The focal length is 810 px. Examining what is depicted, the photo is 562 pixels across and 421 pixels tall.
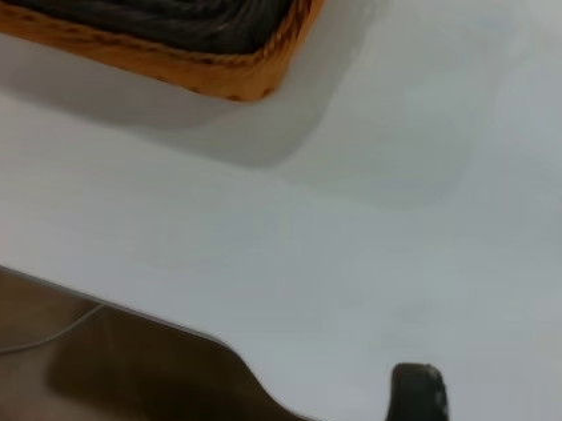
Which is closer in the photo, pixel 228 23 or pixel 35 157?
pixel 228 23

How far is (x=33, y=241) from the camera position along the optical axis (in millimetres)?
495

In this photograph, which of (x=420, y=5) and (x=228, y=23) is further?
(x=420, y=5)

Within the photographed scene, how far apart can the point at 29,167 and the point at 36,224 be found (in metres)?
0.04

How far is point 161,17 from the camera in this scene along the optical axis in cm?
37.9

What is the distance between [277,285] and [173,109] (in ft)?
0.44

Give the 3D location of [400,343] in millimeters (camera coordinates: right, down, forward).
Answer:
(66, 74, 449)

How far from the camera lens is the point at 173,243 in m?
0.48

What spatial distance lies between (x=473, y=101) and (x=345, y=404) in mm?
198

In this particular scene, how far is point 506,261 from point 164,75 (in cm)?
22.1

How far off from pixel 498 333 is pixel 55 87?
0.31m

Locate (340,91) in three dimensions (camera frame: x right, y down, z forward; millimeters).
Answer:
(37, -75, 505)

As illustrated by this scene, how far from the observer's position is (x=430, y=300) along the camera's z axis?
1.493 ft

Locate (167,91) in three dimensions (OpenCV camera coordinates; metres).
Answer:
(-0.072, -0.076, 0.519)

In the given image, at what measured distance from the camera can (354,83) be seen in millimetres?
506

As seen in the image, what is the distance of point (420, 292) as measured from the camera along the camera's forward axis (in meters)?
0.46

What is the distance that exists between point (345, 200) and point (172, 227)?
104 millimetres

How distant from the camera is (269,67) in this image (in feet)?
1.39

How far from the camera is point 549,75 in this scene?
1.618 feet

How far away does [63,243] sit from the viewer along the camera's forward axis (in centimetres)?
49.2
